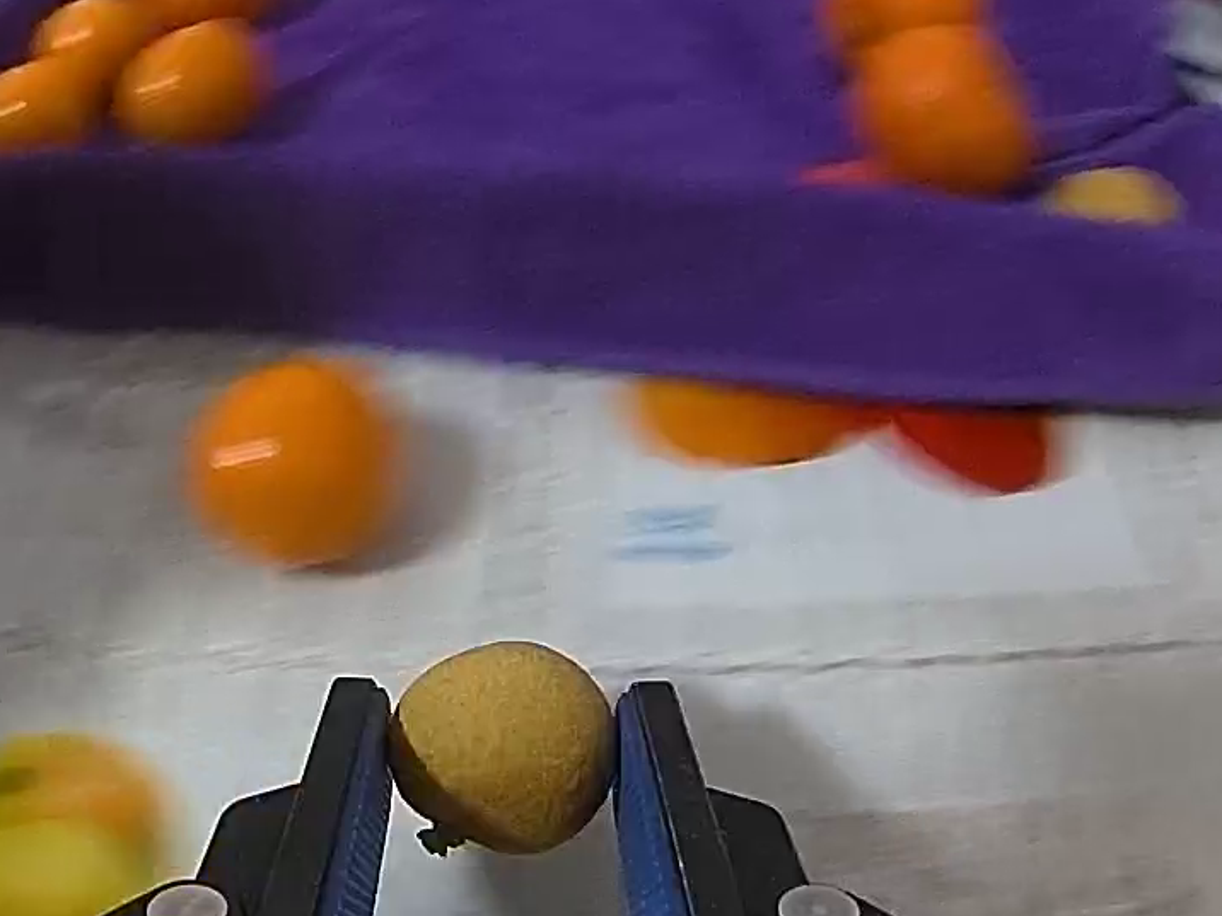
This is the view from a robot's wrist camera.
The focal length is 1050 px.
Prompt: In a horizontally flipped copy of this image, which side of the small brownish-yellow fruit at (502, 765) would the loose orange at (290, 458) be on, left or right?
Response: Right

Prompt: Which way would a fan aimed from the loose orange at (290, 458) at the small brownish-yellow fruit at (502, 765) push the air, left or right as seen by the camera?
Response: Right

